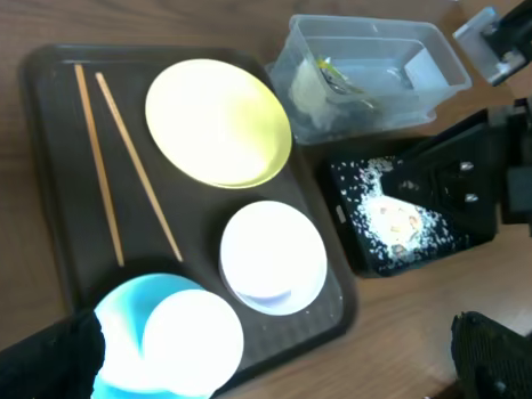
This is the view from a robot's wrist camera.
### To get the light blue bowl seen at 129,303 out of the picture by the longest sideways route, do I slide it right or left?
1) left
2) right
2

### If a hook dragged the light blue bowl seen at 129,303 horizontally until it lined up with the picture's centre, would it move left or right?
1) left
2) right
2

